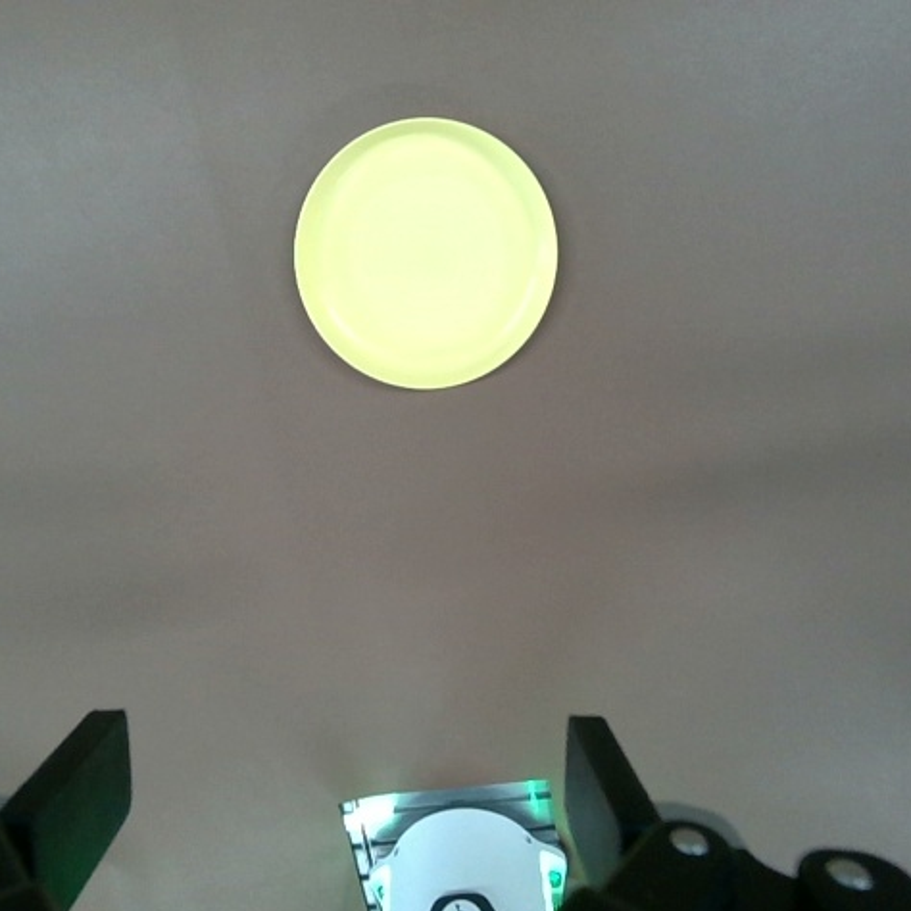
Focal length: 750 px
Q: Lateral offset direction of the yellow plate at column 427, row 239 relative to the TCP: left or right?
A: right
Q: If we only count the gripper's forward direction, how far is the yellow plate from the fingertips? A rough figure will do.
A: about 39 cm
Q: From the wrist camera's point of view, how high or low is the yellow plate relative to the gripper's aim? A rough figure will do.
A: up 18 cm
